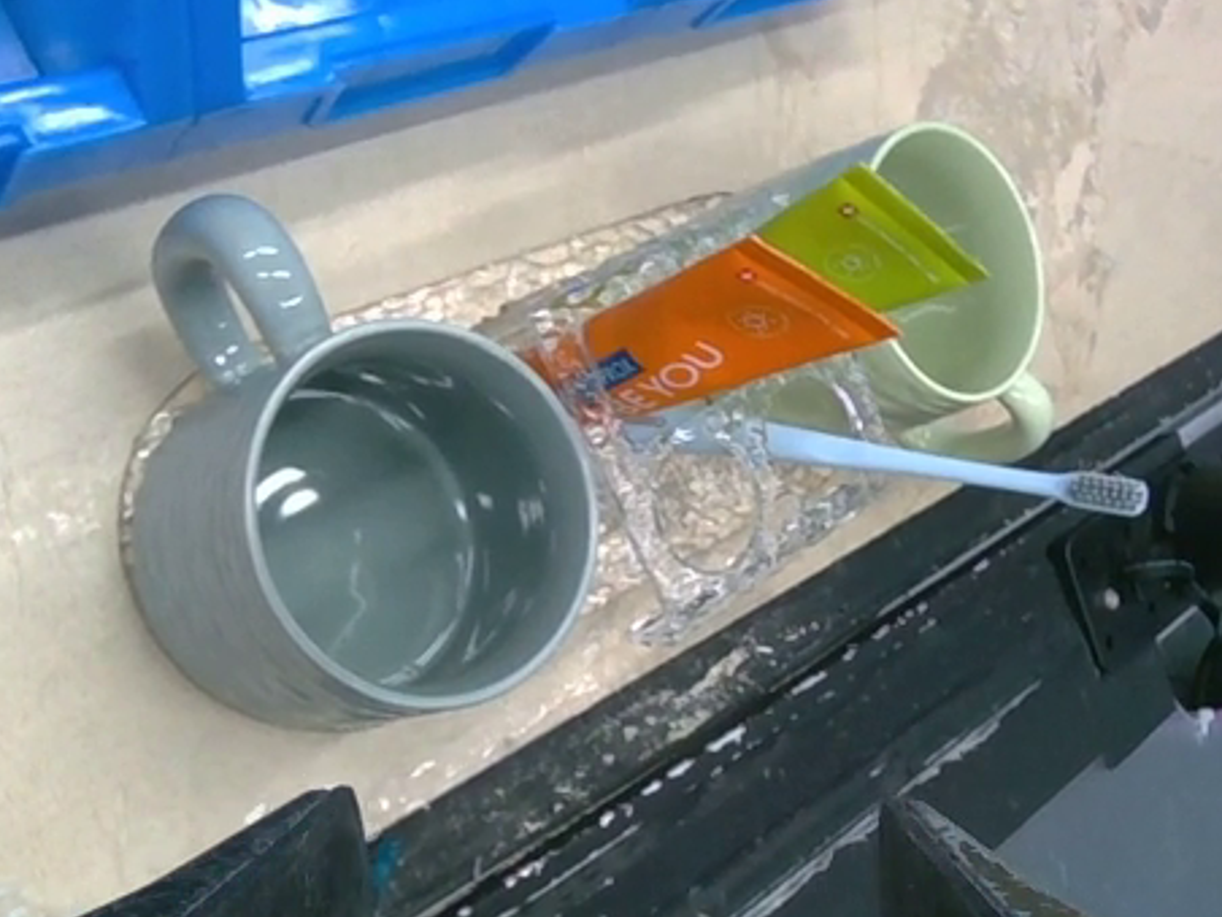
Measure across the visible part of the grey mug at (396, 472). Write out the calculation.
Real size ≈ 11.2 cm
Opposite edges: (154, 451), (593, 490)
Apparent size = √((593 − 154)² + (490 − 451)²) = 441 px
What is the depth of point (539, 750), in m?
0.387
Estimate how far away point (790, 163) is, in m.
0.459
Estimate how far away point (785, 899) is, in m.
0.433
